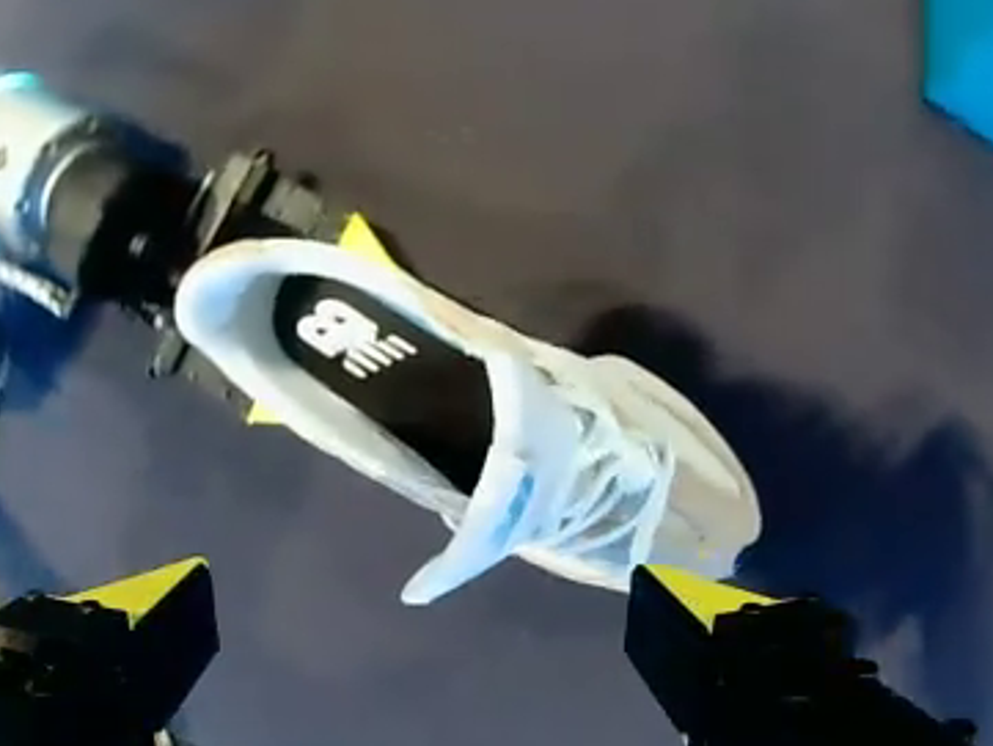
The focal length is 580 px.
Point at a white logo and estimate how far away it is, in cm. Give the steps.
Pixel: (334, 328)
Endpoints: (308, 314), (390, 364)
Size in pixels = √((390 − 308)² + (364 − 314)²) = 96 px
Physical size ≈ 5.0 cm
Depth = focal length × physical size / size in pixels = 580 × 5.0 / 96 = 30.2 cm
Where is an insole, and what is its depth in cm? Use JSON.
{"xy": [405, 378], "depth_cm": 28.2}
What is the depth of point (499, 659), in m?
0.315
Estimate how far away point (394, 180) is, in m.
0.321
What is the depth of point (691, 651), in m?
0.083
